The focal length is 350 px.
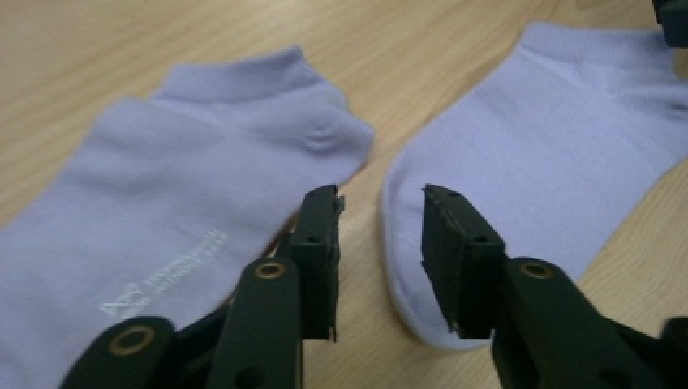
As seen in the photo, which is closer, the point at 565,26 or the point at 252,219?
the point at 252,219

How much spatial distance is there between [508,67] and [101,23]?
0.660 ft

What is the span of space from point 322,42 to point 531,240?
0.131m

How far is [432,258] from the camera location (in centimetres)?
8.8

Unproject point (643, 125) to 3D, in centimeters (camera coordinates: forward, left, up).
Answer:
(15.9, -13.7, 3.2)

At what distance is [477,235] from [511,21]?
16.3cm

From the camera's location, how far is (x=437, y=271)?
84 millimetres

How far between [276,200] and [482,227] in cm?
8.0

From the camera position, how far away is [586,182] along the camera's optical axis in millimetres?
149

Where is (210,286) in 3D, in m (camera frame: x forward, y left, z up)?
(0.122, 0.047, -0.032)

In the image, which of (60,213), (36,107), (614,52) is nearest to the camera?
(60,213)

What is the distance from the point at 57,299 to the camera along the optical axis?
0.114m

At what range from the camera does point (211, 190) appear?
0.133m

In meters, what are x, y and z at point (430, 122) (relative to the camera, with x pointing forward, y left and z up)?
(0.157, -0.039, 0.032)

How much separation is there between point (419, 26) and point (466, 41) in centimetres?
2.5

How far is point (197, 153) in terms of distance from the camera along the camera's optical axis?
136mm

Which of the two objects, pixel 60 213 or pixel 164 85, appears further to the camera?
pixel 164 85

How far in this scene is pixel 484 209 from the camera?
0.135 m

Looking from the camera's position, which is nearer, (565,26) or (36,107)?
(36,107)

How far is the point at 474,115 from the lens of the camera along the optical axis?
0.159m

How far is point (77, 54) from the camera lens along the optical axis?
16.4cm

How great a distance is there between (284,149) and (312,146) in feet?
0.037

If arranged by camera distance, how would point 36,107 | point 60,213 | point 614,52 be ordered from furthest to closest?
point 614,52
point 36,107
point 60,213
